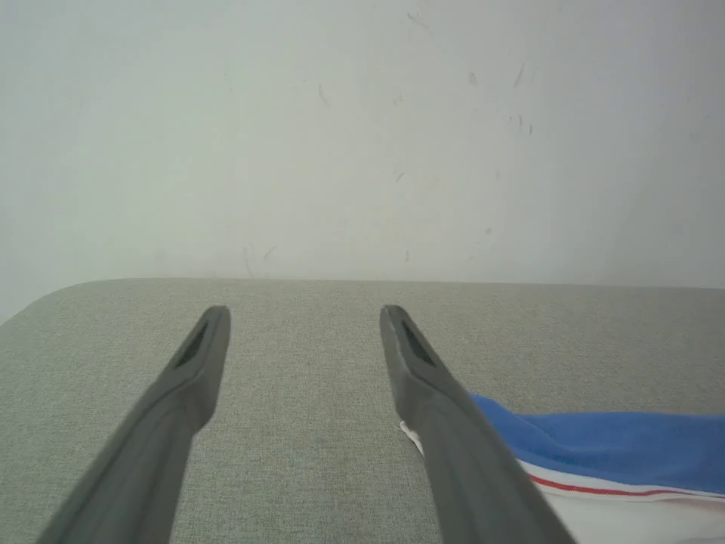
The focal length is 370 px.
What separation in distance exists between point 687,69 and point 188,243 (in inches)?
30.62

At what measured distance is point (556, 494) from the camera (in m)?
0.230

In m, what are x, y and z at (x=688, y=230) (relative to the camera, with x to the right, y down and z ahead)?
(0.557, -0.071, 0.682)

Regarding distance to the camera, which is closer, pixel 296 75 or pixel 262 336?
pixel 262 336

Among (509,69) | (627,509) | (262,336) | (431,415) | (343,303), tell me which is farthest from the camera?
(509,69)

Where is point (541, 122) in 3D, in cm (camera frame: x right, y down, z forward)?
(25.2, -21.3, 54.8)

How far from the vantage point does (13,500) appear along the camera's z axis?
199mm

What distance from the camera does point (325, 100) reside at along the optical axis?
494mm

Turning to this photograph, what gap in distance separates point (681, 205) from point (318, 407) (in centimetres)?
70.6

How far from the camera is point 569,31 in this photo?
1.609 feet

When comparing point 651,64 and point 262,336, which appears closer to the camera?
point 262,336

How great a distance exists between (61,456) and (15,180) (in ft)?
1.635

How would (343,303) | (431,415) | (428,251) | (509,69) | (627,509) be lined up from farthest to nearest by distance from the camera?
1. (428,251)
2. (509,69)
3. (343,303)
4. (627,509)
5. (431,415)

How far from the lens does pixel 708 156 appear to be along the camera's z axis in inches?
24.14

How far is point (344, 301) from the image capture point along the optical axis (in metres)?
0.431

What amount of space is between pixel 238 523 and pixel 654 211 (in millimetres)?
748

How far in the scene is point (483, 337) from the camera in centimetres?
37.5

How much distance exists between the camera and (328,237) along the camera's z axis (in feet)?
1.974

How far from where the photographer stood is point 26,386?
0.915 ft

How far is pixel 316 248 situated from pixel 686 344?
46.1 cm

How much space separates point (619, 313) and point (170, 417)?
47.3cm

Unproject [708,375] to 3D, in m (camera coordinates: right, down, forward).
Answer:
(0.291, 0.088, 0.337)
